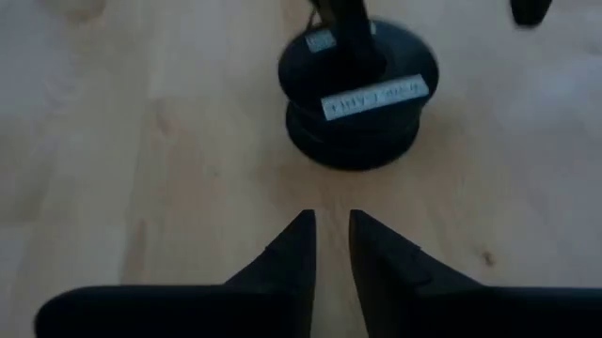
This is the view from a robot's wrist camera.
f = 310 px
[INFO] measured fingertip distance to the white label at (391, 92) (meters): 0.057
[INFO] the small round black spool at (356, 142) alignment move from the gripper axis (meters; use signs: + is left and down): [-0.011, -0.022]
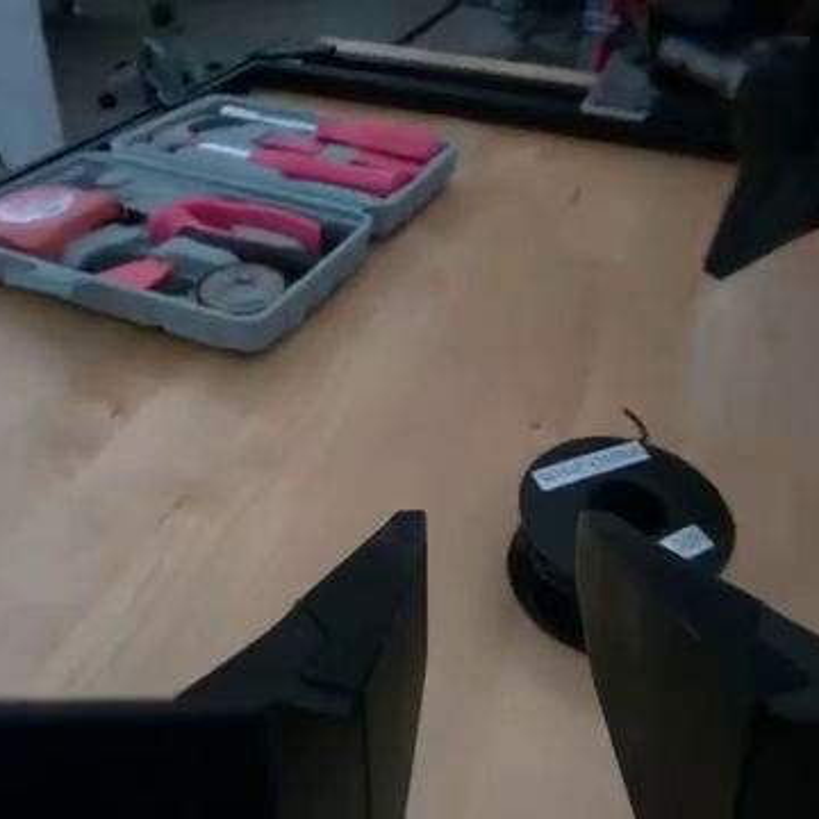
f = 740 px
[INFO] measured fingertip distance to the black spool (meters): 0.145
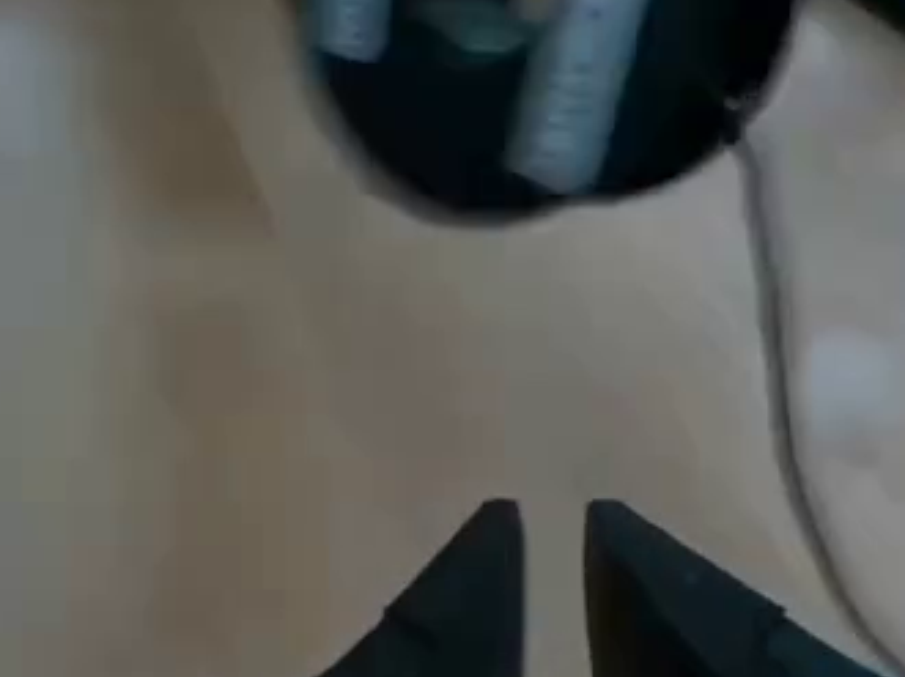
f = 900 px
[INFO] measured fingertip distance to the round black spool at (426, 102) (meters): 0.062
